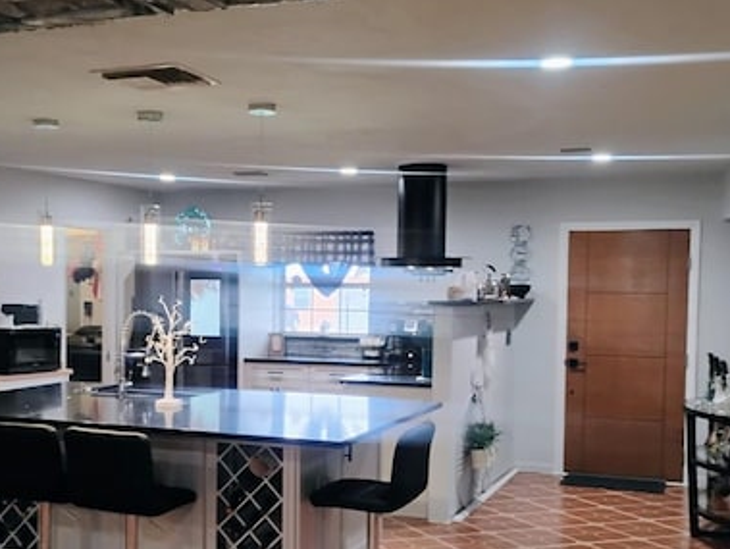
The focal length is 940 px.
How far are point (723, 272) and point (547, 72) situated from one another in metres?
4.27

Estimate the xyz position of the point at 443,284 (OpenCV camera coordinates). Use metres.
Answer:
(0.58, 0.08, 7.07)

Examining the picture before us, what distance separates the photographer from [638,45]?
136 inches

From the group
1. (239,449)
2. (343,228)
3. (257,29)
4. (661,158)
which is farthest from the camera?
(343,228)

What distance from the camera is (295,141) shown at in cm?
567

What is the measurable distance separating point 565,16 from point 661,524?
4190 mm

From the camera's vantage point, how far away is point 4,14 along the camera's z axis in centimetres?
205

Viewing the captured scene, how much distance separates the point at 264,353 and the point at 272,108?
13.9 feet

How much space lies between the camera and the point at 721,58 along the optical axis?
3.71 metres

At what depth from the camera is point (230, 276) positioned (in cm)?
852

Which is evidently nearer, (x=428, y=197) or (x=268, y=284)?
(x=428, y=197)

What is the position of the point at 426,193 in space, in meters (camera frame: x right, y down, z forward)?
(0.42, -0.56, 6.75)

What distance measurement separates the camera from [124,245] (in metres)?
8.40

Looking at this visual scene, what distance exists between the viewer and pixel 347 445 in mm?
3846

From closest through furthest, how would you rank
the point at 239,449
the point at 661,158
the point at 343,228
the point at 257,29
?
the point at 257,29 < the point at 239,449 < the point at 661,158 < the point at 343,228

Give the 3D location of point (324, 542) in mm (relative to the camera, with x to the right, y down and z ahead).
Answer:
(-197, 1319, 4567)

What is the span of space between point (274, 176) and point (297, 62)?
156 inches

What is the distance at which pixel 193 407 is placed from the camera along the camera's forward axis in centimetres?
465

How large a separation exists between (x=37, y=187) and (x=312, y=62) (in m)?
4.26

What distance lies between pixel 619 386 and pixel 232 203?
3783 millimetres

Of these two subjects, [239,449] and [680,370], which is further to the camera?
[680,370]

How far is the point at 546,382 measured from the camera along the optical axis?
26.1 feet

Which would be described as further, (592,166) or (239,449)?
(592,166)
